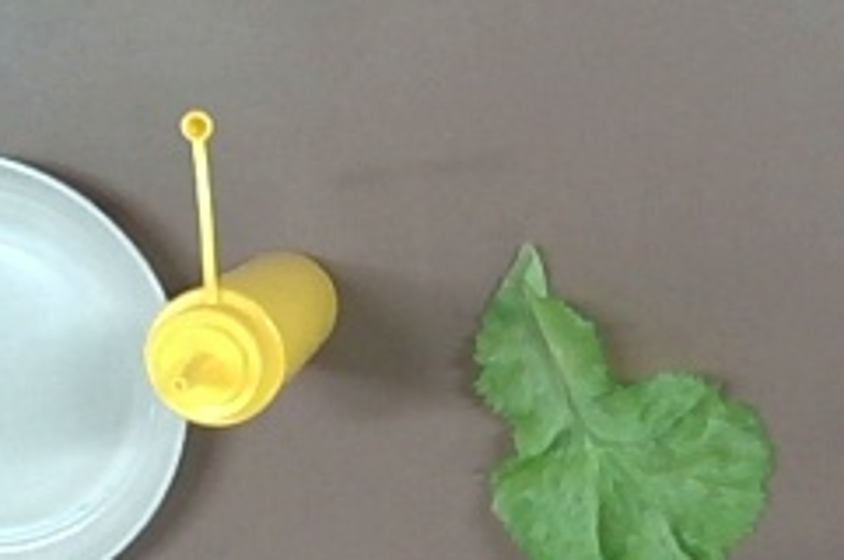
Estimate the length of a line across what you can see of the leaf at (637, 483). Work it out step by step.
Real size ≈ 14.2 cm
Opposite edges: (476, 364), (729, 552)
Apparent size = √((729 − 476)² + (552 − 364)²) = 315 px
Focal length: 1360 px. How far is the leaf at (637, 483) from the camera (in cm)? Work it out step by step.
Distance = focal length × real size / apparent size = 1360 × 14.2 / 315 = 61.3 cm
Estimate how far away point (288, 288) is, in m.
0.517
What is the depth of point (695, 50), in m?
0.572
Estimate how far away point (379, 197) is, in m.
0.583
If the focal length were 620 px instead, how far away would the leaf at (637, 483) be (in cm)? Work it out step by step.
Distance = focal length × real size / apparent size = 620 × 14.2 / 315 = 27.9 cm
